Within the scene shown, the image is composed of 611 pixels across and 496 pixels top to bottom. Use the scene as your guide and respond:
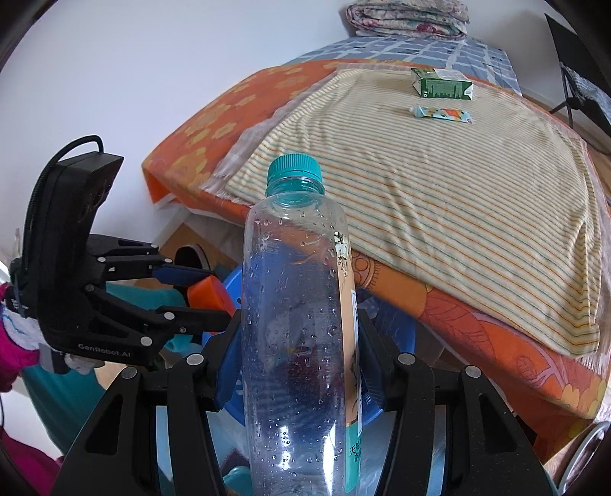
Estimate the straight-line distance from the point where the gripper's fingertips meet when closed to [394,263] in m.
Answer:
0.106

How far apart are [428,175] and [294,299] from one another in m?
0.223

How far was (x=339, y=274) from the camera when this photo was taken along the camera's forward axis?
9.4cm

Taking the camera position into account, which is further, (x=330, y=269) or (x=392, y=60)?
(x=392, y=60)

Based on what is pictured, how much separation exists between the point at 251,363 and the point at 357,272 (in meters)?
0.144

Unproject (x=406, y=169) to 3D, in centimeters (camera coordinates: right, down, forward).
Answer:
(12.0, -9.5, 23.4)

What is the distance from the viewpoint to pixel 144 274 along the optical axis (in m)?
0.168

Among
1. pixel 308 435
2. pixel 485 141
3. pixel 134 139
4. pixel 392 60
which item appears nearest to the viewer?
pixel 308 435

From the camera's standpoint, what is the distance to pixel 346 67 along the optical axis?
17.82 inches

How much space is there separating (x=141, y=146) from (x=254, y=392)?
868 millimetres

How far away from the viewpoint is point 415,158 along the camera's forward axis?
0.238 m

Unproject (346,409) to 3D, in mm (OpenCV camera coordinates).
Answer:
(19, 62, 78)

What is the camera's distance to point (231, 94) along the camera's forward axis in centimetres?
67.4

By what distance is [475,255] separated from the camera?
0.169 m

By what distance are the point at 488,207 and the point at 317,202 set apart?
201 millimetres

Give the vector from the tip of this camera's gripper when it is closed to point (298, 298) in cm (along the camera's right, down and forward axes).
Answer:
(-0.2, -2.0, -4.4)

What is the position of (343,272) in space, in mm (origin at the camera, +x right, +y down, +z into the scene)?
(18, 8, 97)

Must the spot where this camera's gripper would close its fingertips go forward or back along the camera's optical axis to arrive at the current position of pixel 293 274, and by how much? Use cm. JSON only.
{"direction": "back", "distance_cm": 4.1}

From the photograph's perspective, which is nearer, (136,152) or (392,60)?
(392,60)

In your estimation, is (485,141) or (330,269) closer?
(330,269)

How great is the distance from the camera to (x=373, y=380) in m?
0.075

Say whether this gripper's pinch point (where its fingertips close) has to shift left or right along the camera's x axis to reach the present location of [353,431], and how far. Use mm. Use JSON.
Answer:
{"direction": "right", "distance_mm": 21}

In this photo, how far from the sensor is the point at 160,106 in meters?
0.594

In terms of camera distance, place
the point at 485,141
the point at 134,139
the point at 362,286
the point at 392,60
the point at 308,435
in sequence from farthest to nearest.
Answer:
1. the point at 134,139
2. the point at 392,60
3. the point at 485,141
4. the point at 362,286
5. the point at 308,435

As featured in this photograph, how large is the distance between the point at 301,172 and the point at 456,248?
0.158 meters

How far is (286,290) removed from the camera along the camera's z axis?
0.086m

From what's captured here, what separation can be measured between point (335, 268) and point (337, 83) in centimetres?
47.9
